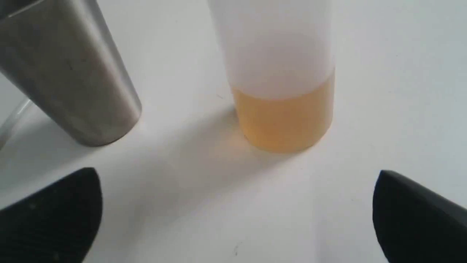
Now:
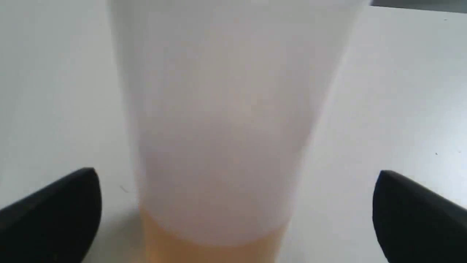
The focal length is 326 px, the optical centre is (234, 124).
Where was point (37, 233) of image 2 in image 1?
on the gripper
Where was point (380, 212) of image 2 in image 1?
on the gripper
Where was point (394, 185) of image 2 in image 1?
on the gripper
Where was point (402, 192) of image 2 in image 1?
on the gripper
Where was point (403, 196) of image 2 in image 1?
on the gripper
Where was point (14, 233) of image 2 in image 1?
on the gripper
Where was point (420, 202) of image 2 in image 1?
on the gripper
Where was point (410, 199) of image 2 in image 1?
on the gripper
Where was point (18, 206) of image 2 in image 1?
on the gripper
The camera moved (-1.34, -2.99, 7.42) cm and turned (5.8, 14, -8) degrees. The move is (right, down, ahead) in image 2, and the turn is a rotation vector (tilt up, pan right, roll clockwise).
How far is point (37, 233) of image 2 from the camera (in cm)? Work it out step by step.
Match in image 1: it moves with the camera, so can't triangulate
Estimated depth ≈ 8.5 cm
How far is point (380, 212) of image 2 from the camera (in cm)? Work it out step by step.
Match in image 1: it moves with the camera, so can't triangulate
Estimated depth ≈ 11.6 cm
